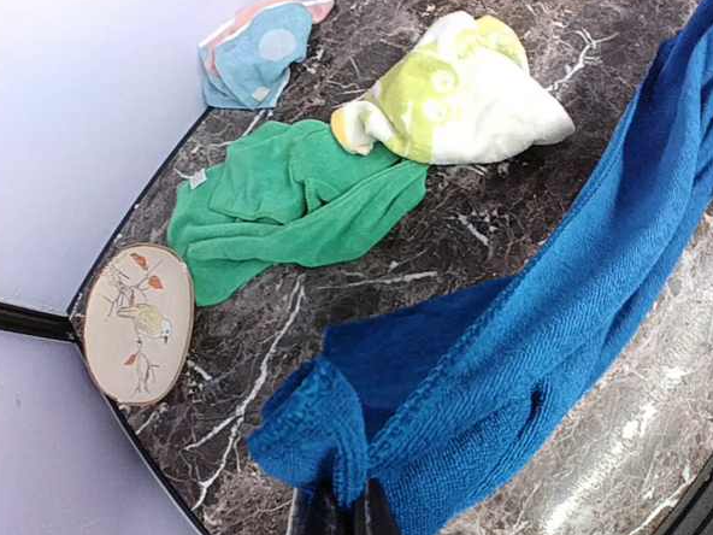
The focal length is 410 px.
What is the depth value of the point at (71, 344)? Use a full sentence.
The point at (71, 344) sits 21.5 inches from the camera.

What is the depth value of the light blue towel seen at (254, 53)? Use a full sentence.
The light blue towel seen at (254, 53) sits 17.0 inches from the camera.

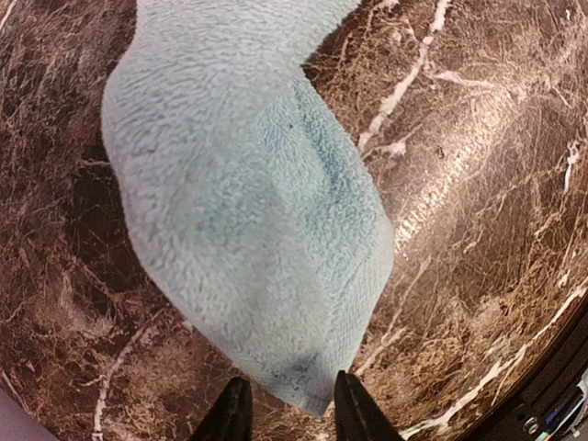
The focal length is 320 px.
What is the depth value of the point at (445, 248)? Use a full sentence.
The point at (445, 248) sits 5.4 inches from the camera.

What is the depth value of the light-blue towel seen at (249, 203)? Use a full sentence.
The light-blue towel seen at (249, 203) sits 3.6 inches from the camera.

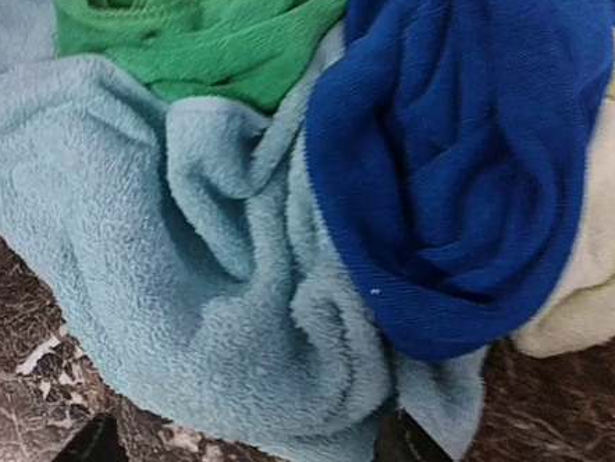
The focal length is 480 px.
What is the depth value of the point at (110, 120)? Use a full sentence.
The point at (110, 120) sits 7.1 inches from the camera.

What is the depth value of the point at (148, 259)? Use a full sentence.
The point at (148, 259) sits 6.1 inches from the camera.

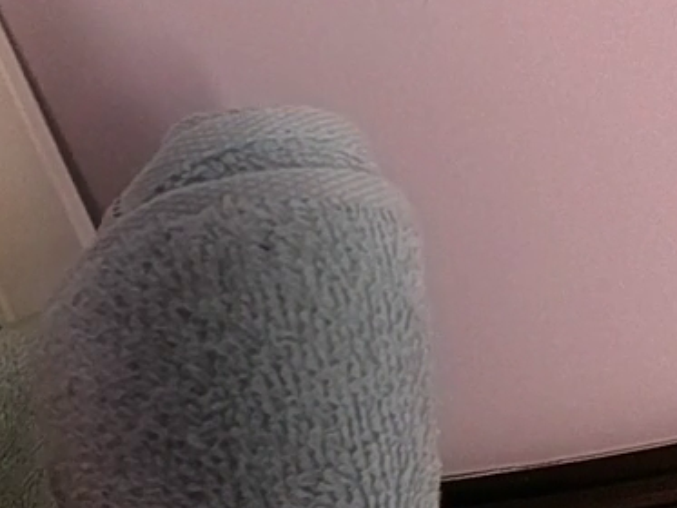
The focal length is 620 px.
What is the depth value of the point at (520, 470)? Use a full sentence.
The point at (520, 470) sits 12.7 inches from the camera.

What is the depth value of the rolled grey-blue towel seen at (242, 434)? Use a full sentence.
The rolled grey-blue towel seen at (242, 434) sits 2.6 inches from the camera.

